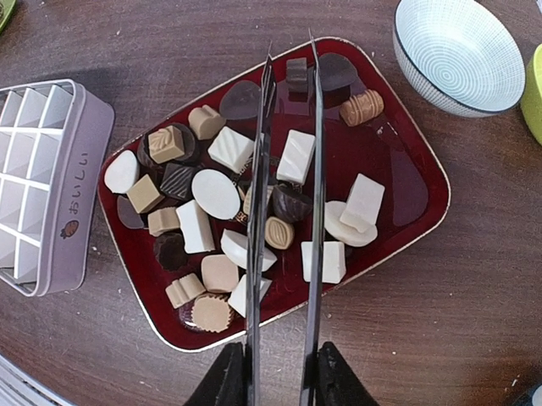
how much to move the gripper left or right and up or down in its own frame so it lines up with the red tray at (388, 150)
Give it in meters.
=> right by 0.08 m / up by 0.04 m
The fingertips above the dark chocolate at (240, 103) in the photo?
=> no
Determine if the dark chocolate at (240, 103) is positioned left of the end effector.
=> yes
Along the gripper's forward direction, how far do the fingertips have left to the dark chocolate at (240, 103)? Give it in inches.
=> 6 in
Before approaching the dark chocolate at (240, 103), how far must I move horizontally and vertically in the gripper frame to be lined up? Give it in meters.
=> left by 0.03 m / up by 0.07 m
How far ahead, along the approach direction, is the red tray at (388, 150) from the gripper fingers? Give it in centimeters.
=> 14 cm
